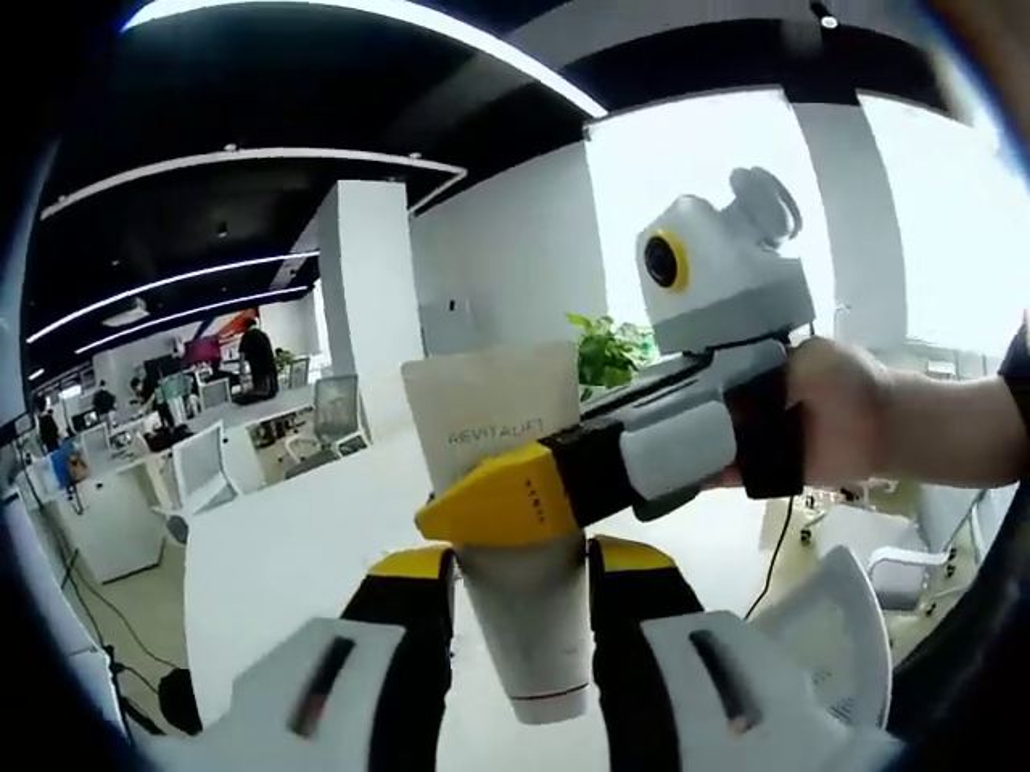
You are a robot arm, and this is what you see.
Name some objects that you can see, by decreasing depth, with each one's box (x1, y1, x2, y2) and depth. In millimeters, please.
white office chair: [288, 357, 311, 389], 3281 mm
white desk: [190, 386, 314, 431], 2292 mm
gray mesh chair: [285, 375, 369, 479], 1998 mm
green potted plant: [566, 314, 655, 402], 1050 mm

